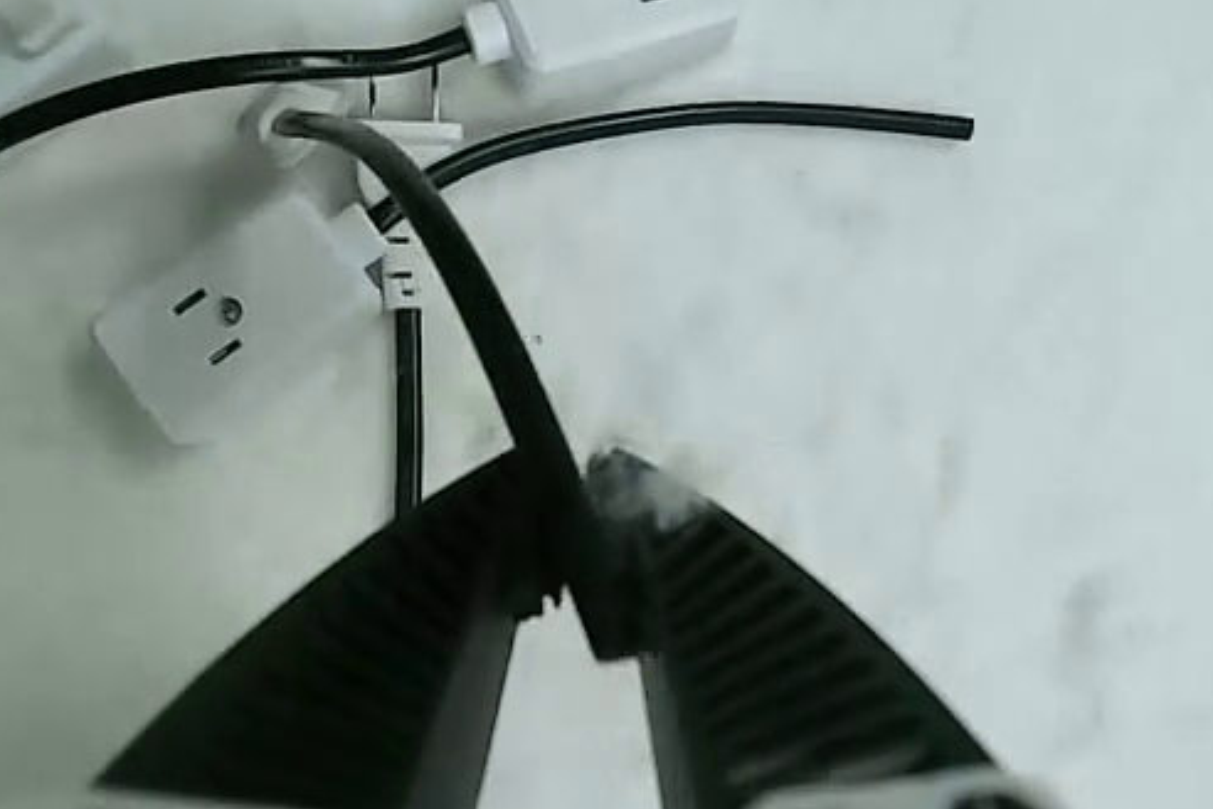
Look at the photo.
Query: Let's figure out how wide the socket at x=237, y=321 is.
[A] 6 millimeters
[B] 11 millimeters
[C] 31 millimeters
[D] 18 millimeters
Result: C
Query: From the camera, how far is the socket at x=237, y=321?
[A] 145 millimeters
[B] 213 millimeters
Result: B
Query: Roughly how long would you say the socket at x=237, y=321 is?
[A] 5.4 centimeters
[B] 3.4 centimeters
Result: A
